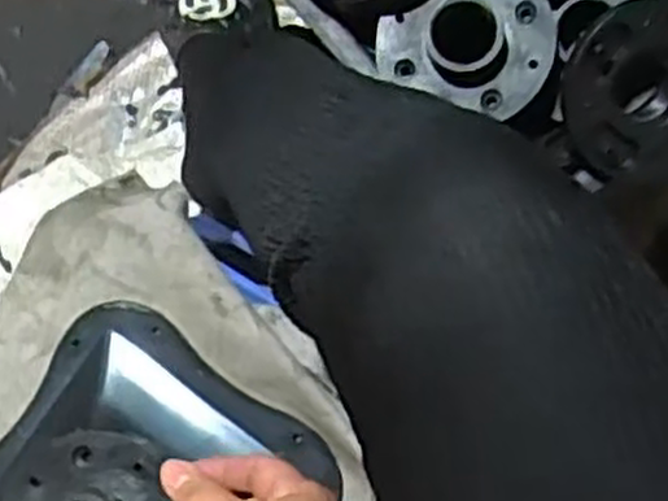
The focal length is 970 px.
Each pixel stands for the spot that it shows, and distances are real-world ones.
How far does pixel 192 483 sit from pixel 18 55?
539 millimetres

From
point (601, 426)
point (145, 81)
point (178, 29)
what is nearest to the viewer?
point (601, 426)

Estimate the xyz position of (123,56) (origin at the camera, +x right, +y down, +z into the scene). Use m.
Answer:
(-0.183, -0.168, 0.853)

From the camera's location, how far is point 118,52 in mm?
854

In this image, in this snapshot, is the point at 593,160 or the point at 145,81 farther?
the point at 145,81

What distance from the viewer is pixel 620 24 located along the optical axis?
513 millimetres

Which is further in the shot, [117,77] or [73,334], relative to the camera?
[117,77]

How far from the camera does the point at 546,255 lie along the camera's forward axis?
33.9cm

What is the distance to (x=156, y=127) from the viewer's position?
839 millimetres

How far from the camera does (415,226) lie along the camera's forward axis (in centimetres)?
36.1

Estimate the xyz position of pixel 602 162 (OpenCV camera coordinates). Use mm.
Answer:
(148, -48, 535)

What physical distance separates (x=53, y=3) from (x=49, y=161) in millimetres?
143

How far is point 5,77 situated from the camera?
86.3 cm

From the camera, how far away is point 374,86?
1.535 ft

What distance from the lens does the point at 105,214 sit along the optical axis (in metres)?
0.59

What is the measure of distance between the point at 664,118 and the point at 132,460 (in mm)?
339

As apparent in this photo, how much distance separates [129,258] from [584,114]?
26.9 centimetres

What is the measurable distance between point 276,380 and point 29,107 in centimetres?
44.5

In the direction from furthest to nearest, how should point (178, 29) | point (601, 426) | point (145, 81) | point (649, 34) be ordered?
point (145, 81) > point (178, 29) > point (649, 34) > point (601, 426)

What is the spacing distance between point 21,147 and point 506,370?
0.62m

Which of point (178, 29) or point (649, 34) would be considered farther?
point (178, 29)

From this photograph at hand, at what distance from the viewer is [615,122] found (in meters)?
0.54

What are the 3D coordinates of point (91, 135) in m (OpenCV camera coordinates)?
(-0.209, -0.099, 0.845)
